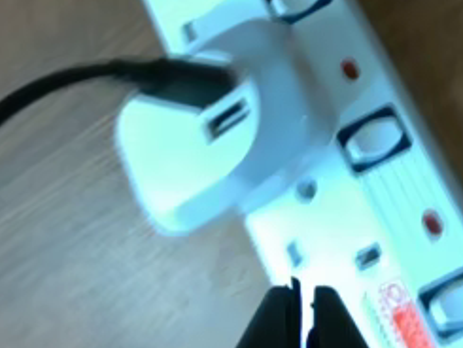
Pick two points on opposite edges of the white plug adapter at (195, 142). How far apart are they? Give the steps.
True size ≈ 6.4 cm
Opposite edges: (128, 178), (312, 81)
Apparent size = √((312 − 128)² + (178 − 81)²) = 208 px
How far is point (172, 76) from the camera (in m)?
0.16
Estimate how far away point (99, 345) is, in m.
0.26
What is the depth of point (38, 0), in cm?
29.0
